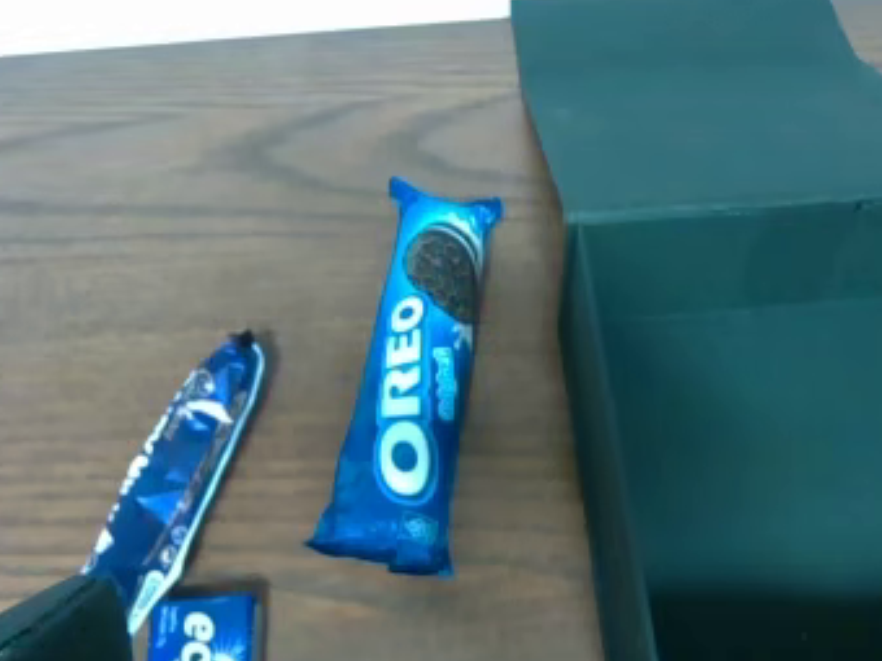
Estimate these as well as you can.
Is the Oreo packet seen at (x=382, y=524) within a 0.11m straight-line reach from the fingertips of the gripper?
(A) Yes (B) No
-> B
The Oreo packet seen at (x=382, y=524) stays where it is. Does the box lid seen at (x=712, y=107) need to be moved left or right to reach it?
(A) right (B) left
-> B
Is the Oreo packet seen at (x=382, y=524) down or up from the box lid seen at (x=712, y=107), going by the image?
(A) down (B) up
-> A
